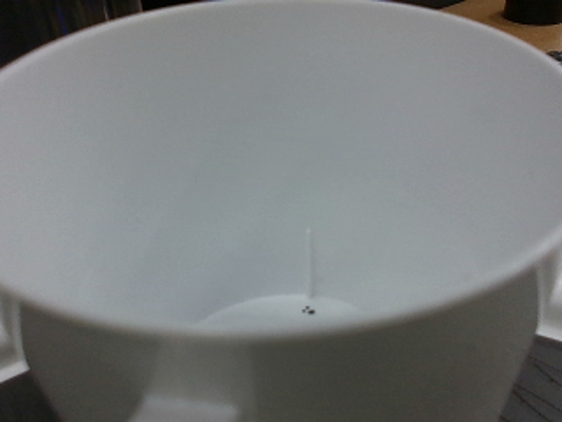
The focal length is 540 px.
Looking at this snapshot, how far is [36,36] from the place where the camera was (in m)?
0.446

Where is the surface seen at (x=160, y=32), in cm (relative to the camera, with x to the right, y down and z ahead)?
(-2.0, -2.7, 8.3)

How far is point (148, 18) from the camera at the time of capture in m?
0.081

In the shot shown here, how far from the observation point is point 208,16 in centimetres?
8.6

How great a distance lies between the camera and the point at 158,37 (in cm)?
8.3

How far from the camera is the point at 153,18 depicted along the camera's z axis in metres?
0.081

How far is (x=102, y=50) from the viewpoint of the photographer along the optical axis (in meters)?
0.078

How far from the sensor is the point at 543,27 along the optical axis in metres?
0.875

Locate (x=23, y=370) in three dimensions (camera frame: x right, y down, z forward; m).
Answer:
(-0.060, 0.036, 0.123)

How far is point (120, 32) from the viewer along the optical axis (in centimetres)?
7.9

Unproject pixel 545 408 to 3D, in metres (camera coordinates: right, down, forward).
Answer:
(0.056, 0.044, 0.119)

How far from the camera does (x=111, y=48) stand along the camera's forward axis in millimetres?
79
